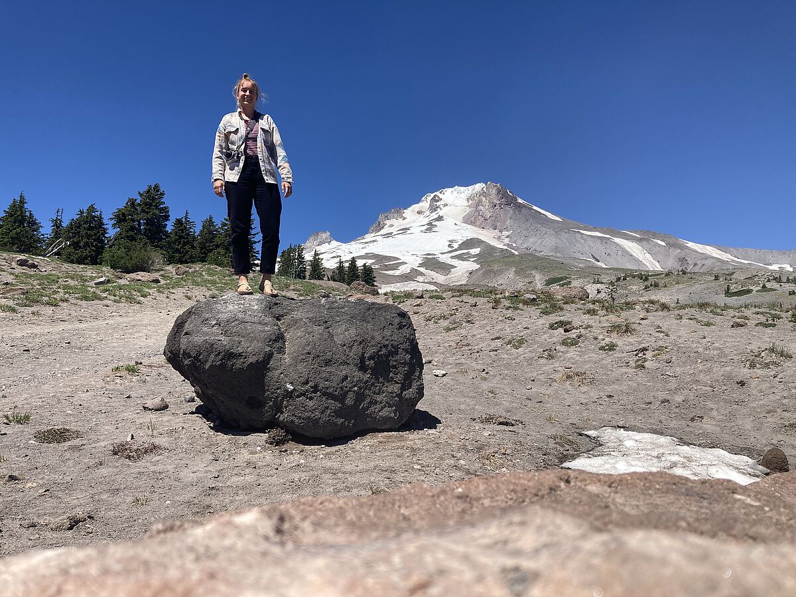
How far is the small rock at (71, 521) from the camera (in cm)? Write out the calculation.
Edge pixels: (50, 529), (93, 514)
Actual size ≈ 41.0 cm
Apparent size = √((93 - 50)² + (529 - 514)²) = 46 px
Focal length ≈ 430 px
Distance = focal length × actual size / apparent size = 430 × 41.0 / 46 = 383.3 cm
